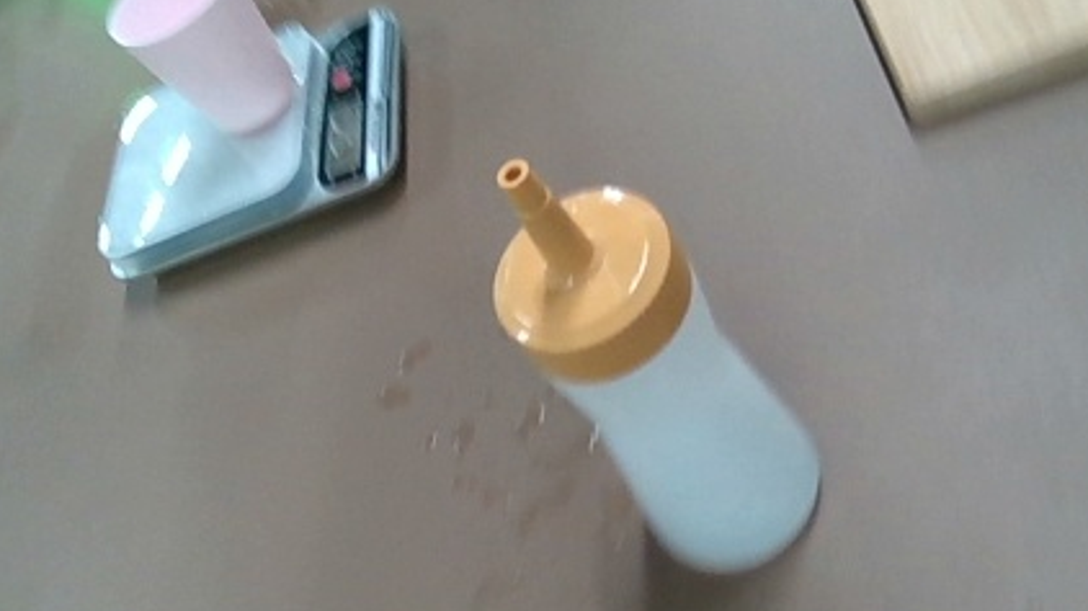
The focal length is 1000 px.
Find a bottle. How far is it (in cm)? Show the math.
Position in the image: (596, 292)
Endpoints: (576, 406), (708, 310)
Span in pixels = √((708 − 576)² + (406 − 310)²) = 163 px
Physical span ≈ 4.6 cm
Distance = focal length × physical span ÷ span in pixels = 1000 × 4.6 ÷ 163 = 28.2 cm
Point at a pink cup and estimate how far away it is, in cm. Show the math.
Position in the image: (184, 14)
Endpoints: (169, 83), (251, 1)
Span in pixels = √((251 − 169)² + (83 − 1)²) = 116 px
Physical span ≈ 6.4 cm
Distance = focal length × physical span ÷ span in pixels = 1000 × 6.4 ÷ 116 = 55.2 cm
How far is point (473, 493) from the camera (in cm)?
44.5
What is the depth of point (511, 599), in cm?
41.2
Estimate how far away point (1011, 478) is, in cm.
35.4
